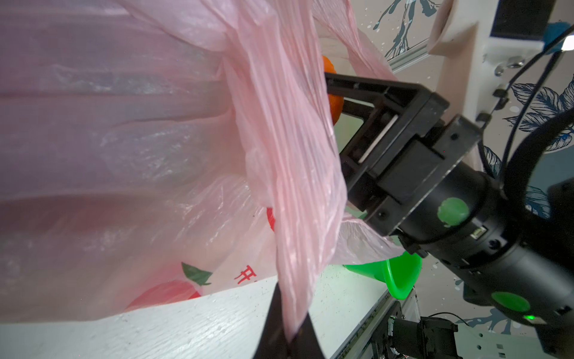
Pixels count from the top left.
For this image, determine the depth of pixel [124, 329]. Its depth is about 14.7 centimeters.
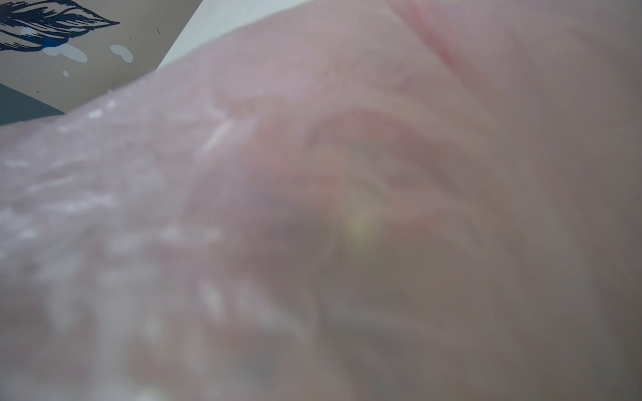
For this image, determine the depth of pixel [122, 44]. Its depth is about 33.3 centimeters.
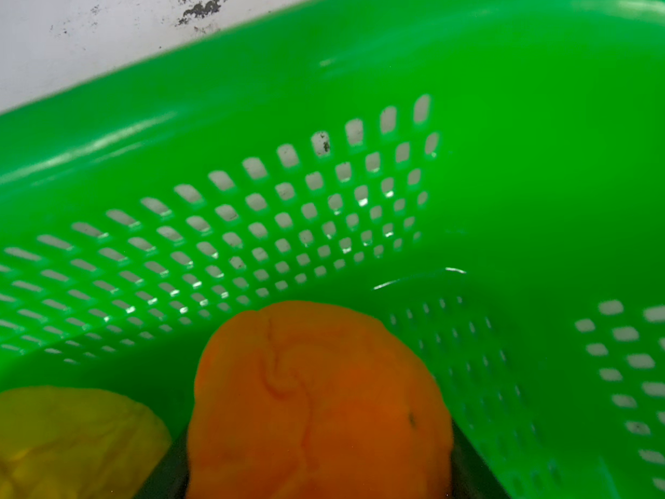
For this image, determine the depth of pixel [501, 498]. Its depth is about 7.0 centimeters.
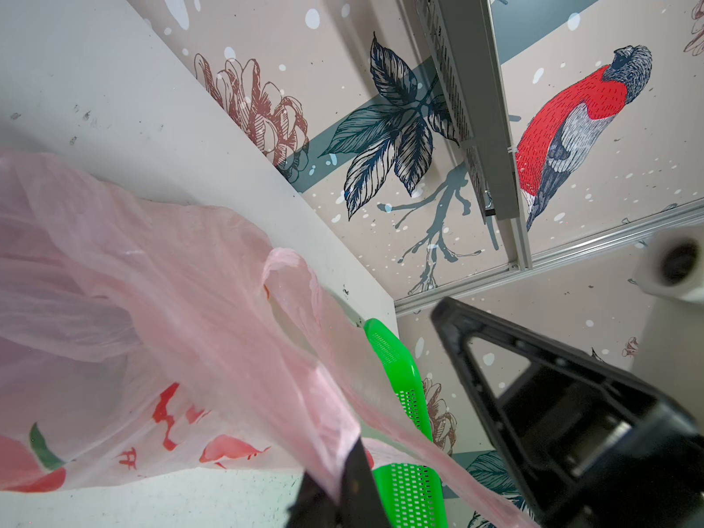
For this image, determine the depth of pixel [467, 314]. Its depth is about 14.5 centimeters.
